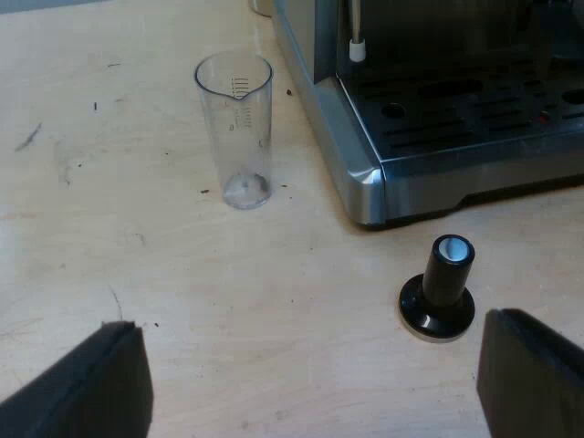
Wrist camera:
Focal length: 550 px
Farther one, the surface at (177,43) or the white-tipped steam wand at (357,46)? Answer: The surface at (177,43) is more distant.
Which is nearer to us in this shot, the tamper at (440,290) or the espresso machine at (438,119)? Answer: It looks like the tamper is nearer.
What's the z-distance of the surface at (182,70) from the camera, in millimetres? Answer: It's 572mm away.
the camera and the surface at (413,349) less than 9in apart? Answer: No
